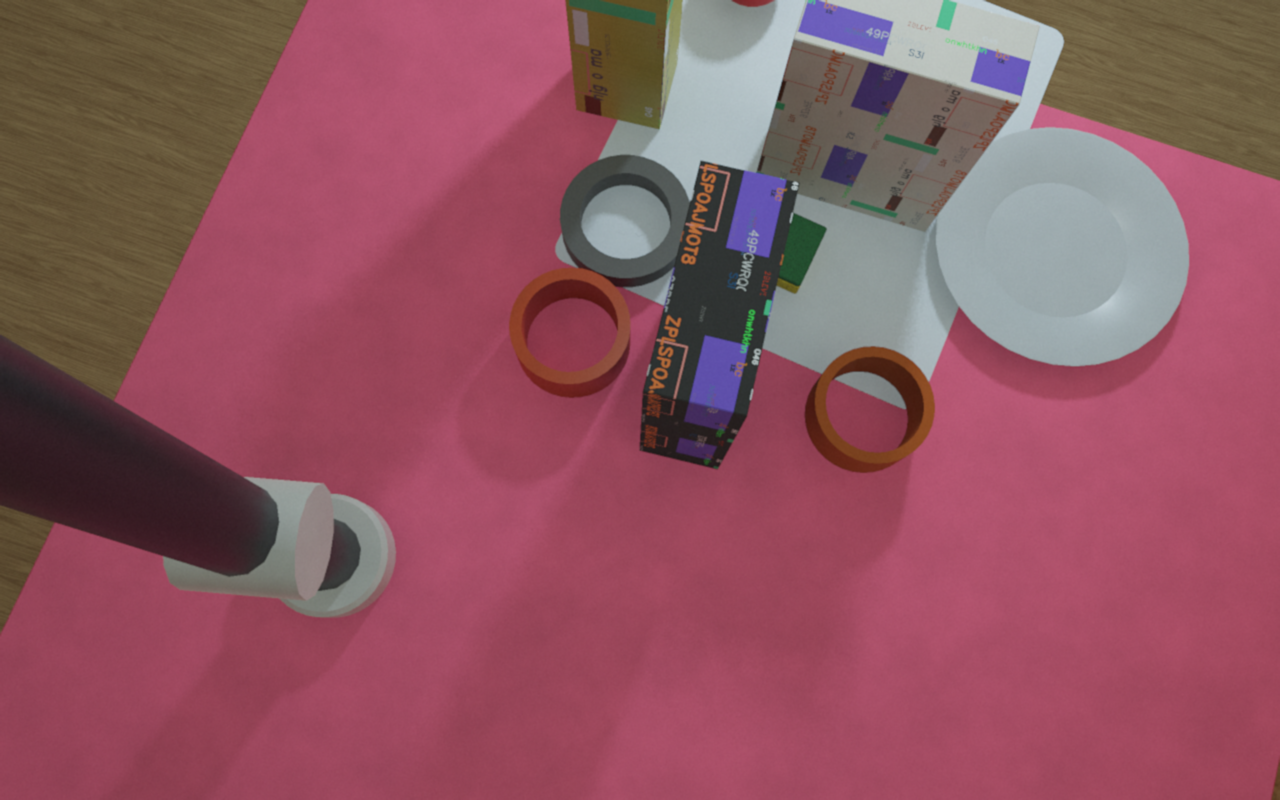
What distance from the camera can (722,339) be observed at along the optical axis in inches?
24.72

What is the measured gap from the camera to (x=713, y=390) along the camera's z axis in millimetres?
621

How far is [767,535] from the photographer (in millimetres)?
814

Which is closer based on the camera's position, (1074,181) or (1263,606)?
(1263,606)

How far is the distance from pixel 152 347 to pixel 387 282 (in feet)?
0.653

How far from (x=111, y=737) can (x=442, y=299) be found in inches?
16.62

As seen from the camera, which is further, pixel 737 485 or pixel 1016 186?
pixel 1016 186

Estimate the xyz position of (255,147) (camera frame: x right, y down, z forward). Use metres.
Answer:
(-0.333, -0.219, 0.883)

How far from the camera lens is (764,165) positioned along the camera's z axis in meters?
0.846

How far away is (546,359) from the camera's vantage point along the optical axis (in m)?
0.844

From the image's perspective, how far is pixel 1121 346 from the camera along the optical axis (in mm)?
834

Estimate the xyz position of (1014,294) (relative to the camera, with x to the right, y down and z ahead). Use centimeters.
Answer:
(31.4, -8.9, 85.5)

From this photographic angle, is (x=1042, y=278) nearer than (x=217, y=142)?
Yes

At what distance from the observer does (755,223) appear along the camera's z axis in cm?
64.5

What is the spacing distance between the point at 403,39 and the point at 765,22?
324mm

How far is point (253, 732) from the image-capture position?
77.6 centimetres

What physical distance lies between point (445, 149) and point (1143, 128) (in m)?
1.426

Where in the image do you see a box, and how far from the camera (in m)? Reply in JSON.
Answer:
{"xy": [894, 102], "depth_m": 0.701}
